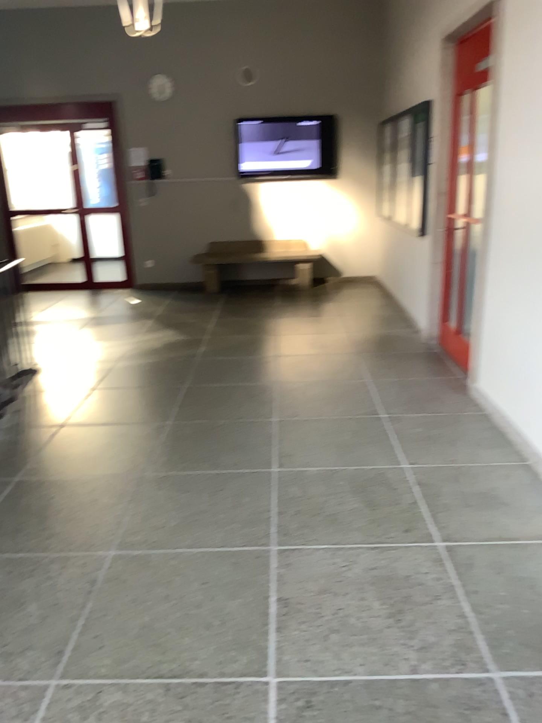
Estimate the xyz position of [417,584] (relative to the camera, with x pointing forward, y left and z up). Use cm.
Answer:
(225, -55, -85)

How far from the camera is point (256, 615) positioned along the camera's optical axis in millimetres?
2127

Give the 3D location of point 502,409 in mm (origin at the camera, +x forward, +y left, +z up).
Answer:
(3537, -1362, -296)

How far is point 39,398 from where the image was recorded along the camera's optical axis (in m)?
4.28

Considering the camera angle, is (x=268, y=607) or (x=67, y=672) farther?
(x=268, y=607)

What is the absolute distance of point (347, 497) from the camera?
2.86 meters

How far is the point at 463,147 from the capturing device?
4465 mm

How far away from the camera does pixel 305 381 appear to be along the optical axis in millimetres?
4398

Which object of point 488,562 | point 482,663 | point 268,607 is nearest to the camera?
point 482,663

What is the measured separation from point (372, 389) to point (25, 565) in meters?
2.53

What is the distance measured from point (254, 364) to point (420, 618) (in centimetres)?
291

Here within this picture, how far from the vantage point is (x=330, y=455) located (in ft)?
10.8

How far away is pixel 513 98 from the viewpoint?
3.27m

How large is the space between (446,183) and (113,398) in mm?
3071

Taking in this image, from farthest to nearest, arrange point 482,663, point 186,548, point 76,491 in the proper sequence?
point 76,491 → point 186,548 → point 482,663

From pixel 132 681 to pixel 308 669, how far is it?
1.81ft

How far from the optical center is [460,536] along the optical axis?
2.52 metres

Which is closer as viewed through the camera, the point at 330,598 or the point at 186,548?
the point at 330,598

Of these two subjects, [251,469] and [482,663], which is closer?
[482,663]

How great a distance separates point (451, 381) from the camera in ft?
14.3

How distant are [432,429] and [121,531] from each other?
6.19 ft

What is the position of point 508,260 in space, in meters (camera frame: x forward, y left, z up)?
(3.41, -1.34, 0.57)

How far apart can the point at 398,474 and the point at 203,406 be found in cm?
149
